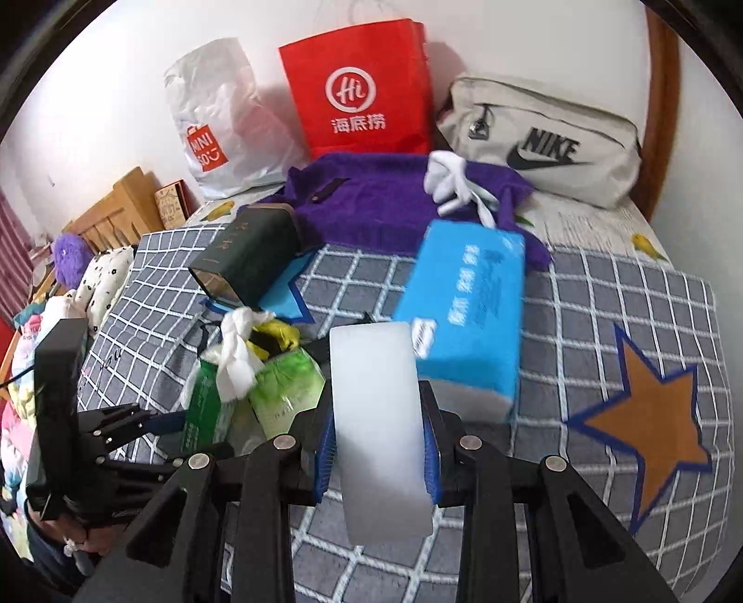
The z-distance from the camera to the blue tissue box is 0.17m.
Side to side, the width of the blue tissue box is about 0.09m.
